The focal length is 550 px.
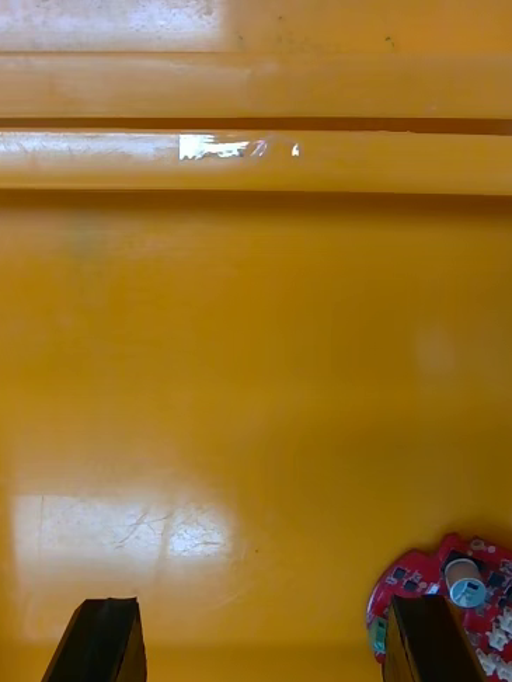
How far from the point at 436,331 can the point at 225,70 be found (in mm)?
136

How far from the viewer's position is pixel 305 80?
13.9 cm

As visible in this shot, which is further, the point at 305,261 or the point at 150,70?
the point at 305,261

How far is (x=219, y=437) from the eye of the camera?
24.2cm

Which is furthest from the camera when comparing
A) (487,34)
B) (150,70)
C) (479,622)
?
(479,622)

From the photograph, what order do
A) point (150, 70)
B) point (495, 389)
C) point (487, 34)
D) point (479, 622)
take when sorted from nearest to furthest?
1. point (150, 70)
2. point (487, 34)
3. point (495, 389)
4. point (479, 622)

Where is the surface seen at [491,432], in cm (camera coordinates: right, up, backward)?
(10.5, -4.1, -24.1)

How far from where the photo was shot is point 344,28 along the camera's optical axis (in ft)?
0.630

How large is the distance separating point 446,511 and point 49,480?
0.184 metres

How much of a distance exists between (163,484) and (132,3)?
0.624 ft

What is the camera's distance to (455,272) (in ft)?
0.717

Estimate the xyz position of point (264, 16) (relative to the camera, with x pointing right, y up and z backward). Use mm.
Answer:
(3, 112, -191)

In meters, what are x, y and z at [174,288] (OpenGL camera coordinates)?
(-0.032, 0.021, -0.221)

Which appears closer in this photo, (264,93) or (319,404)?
(264,93)

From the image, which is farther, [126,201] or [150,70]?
[126,201]

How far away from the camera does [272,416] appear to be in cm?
23.8

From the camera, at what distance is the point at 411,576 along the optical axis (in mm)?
261

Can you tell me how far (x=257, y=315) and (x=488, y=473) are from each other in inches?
5.09

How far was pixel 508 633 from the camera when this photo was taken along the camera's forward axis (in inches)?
10.16

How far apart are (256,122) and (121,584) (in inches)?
8.89

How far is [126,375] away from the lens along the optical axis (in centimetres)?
23.3

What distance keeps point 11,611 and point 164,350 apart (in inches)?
6.41

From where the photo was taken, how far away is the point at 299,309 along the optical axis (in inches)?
8.80
